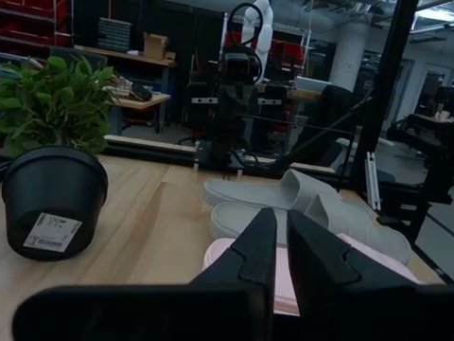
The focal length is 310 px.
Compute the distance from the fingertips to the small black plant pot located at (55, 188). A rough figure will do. 33 cm
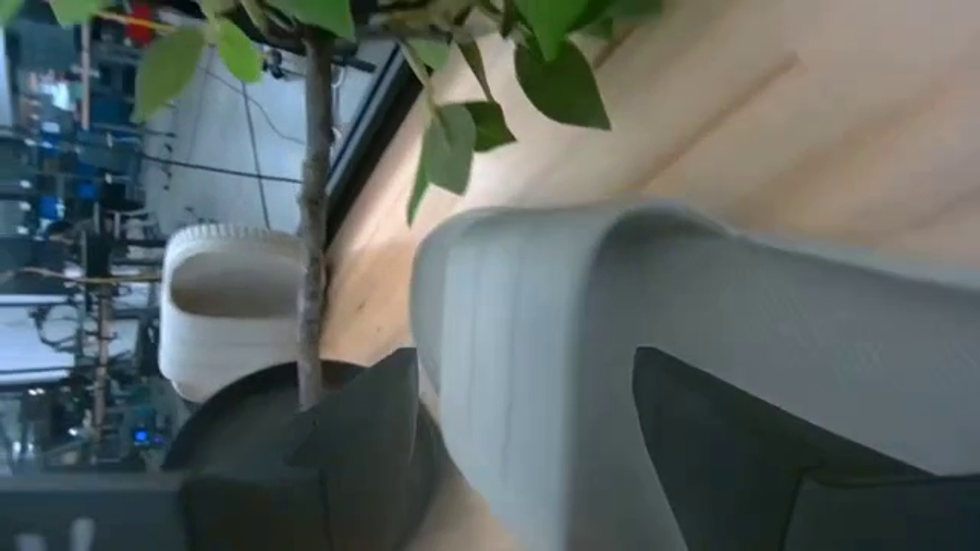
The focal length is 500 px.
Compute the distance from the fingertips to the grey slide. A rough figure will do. 8 cm
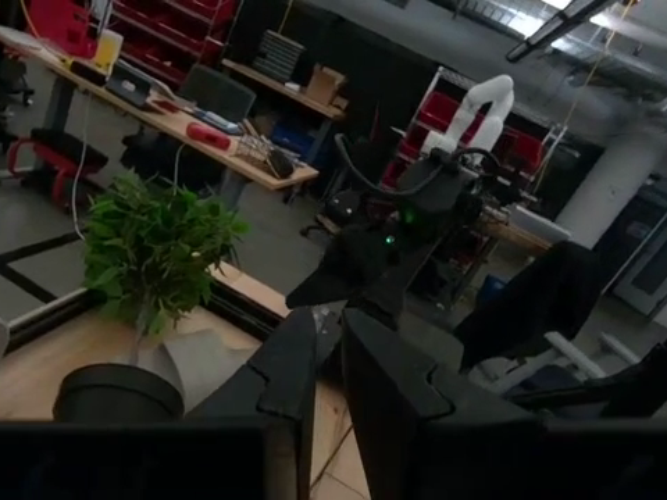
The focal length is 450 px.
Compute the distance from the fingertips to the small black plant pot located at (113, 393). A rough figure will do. 34 cm
